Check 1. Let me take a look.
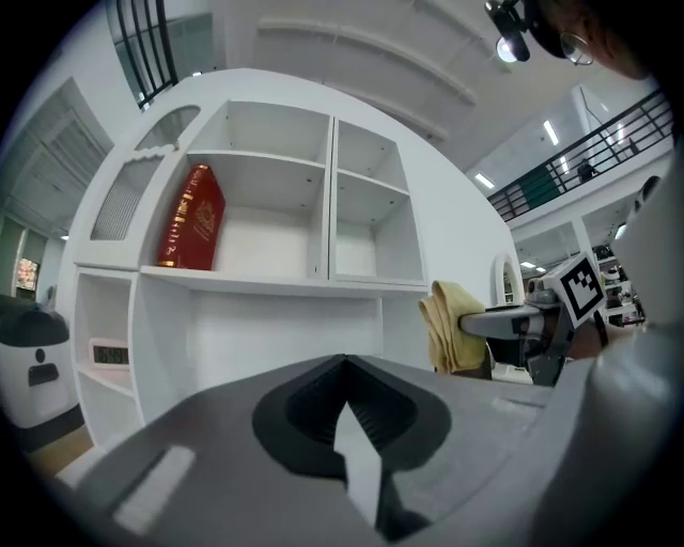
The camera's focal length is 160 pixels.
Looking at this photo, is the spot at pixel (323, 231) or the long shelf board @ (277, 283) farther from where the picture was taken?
the spot at pixel (323, 231)
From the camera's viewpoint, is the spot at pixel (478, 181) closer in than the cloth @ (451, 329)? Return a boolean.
false
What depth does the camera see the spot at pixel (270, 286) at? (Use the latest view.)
13.1 in
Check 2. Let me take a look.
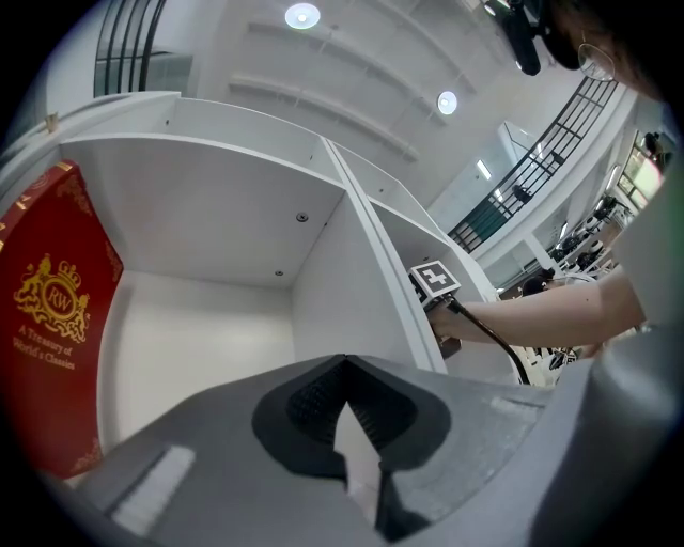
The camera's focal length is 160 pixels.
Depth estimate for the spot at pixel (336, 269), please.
7.0 in
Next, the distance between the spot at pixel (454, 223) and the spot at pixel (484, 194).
39.6 in
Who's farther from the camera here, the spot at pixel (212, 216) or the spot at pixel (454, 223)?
the spot at pixel (454, 223)
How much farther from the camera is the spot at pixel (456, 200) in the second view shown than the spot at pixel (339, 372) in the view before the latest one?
127.0 in
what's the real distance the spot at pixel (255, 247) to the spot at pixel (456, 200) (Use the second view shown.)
182.6 in
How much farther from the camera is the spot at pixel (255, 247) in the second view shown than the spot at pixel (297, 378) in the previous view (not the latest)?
5.8 in
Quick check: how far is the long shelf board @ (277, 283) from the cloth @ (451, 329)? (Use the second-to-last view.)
11.8 in
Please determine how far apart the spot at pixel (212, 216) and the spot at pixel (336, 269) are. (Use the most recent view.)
6.5 in
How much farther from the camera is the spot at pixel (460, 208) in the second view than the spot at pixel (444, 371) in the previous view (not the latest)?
121.3 in
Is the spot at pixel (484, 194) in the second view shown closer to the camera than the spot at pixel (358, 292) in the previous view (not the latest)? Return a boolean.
false
